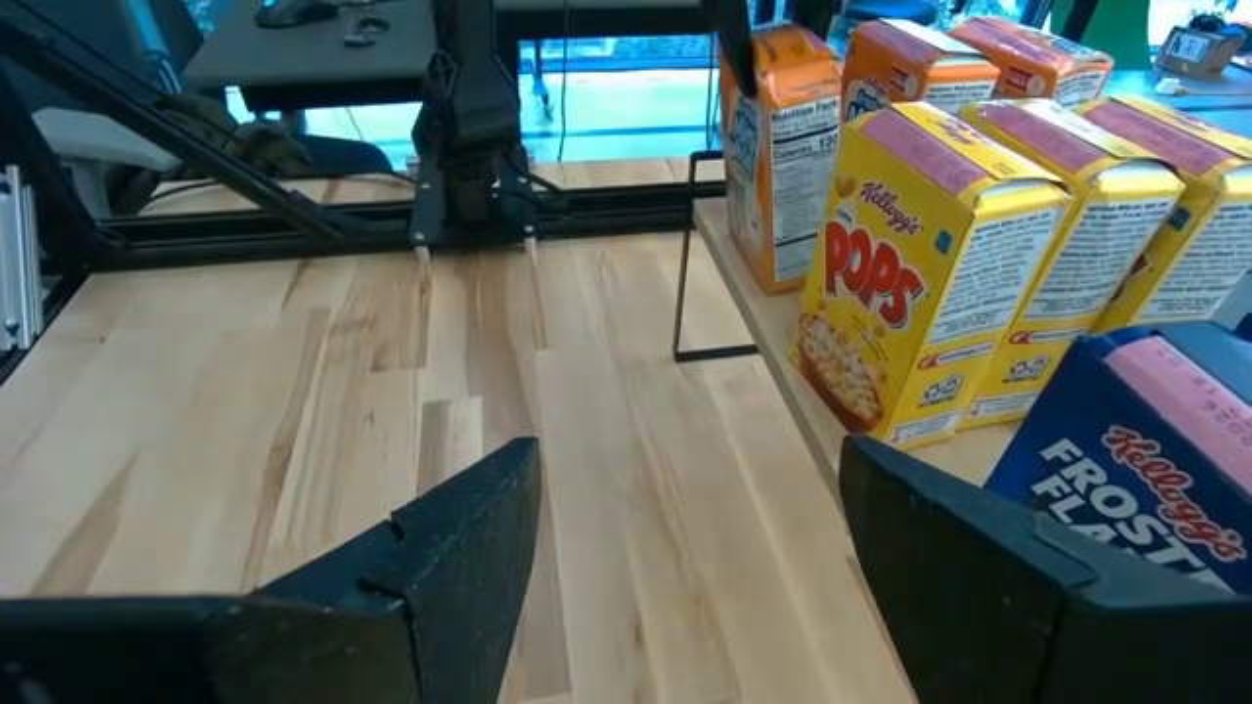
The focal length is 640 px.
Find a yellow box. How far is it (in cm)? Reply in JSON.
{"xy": [945, 206], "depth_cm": 20.2}
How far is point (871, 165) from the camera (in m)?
0.233
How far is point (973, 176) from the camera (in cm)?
19.8
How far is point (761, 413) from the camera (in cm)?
49.6
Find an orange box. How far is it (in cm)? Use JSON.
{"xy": [910, 65], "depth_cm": 30.1}
